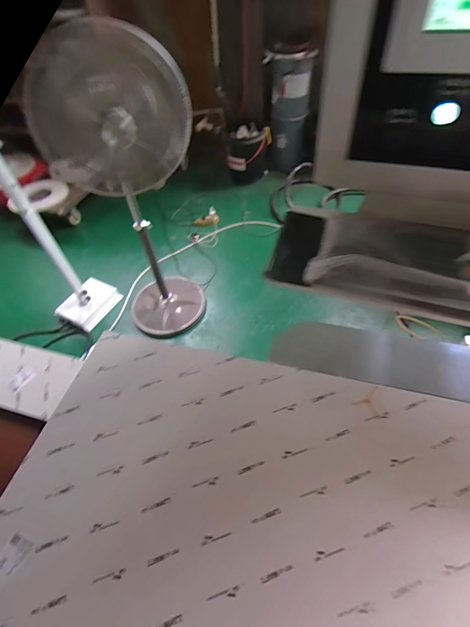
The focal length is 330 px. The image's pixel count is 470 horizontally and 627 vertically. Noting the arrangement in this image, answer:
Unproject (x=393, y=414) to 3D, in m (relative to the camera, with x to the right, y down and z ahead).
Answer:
(0.252, 0.161, 0.518)

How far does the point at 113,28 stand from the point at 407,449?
1262 mm

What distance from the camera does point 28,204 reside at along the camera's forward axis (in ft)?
5.197

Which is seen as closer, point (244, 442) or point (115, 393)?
point (244, 442)

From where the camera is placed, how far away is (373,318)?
5.897 ft

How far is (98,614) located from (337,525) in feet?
1.012

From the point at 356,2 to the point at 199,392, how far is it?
1.986 feet

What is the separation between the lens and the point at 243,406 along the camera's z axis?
0.539 m

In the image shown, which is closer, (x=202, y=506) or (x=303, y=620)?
(x=303, y=620)

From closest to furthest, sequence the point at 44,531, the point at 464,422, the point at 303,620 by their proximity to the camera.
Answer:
1. the point at 303,620
2. the point at 44,531
3. the point at 464,422

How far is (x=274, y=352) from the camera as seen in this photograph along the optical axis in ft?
2.088

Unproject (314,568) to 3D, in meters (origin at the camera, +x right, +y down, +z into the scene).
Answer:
(0.099, 0.317, 0.406)

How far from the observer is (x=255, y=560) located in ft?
1.353

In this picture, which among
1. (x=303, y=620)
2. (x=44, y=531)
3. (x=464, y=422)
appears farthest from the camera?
(x=464, y=422)

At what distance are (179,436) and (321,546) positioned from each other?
0.240 metres

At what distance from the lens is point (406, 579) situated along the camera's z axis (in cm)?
39.4

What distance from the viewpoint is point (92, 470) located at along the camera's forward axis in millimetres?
481

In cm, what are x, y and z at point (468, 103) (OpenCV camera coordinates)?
(33.6, -30.3, 47.1)

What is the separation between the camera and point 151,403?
53.9 cm

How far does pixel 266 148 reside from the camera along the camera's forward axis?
2563 millimetres

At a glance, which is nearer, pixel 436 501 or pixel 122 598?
pixel 122 598

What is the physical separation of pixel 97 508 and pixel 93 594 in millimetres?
93

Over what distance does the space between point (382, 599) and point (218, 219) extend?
7.360 ft
